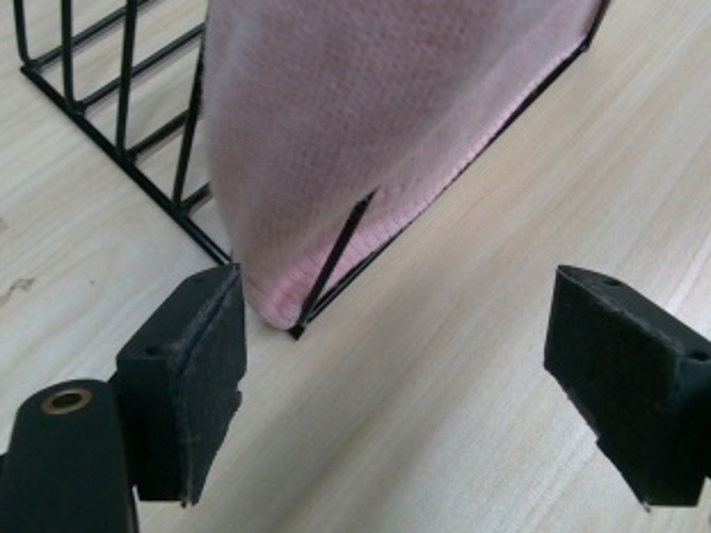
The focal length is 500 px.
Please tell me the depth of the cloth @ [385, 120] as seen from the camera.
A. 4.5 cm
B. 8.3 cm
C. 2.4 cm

B.

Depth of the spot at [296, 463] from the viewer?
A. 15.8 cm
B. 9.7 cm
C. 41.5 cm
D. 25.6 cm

A.

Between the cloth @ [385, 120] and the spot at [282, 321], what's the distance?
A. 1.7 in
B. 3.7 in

B.

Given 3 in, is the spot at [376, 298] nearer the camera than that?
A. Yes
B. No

B.

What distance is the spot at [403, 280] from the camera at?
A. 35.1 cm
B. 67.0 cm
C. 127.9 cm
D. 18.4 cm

D.

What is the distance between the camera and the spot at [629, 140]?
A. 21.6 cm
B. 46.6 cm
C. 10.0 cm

A.

